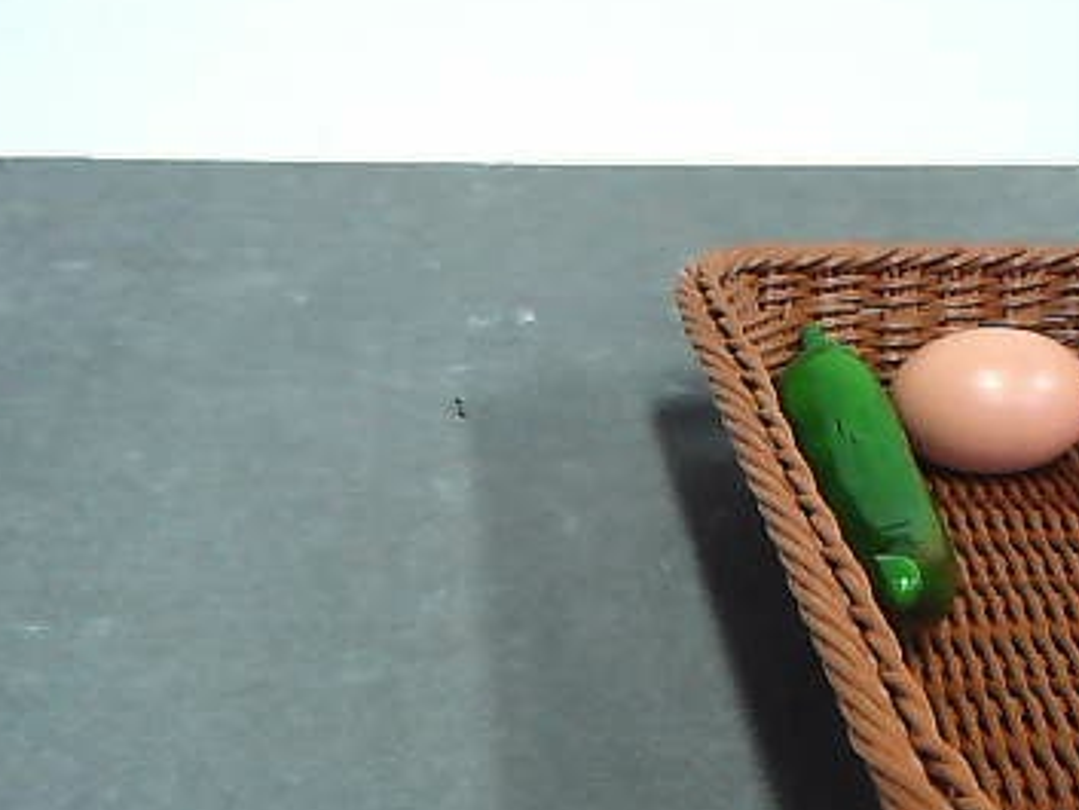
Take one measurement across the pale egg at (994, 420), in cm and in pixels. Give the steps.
True span ≈ 4.6 cm
Edges: (994, 328), (994, 472)
Span in the image = 472 - 328 = 144 px
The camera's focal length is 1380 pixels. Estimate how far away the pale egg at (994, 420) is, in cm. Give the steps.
Distance = focal length · true span / span in the image = 1380 · 4.6 / 144 = 44.1 cm
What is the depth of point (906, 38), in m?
0.73
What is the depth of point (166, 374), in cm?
51.8
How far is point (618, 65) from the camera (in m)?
0.73
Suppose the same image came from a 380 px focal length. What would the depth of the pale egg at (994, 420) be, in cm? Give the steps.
Distance = focal length · true span / span in the image = 380 · 4.6 / 144 = 12.1 cm
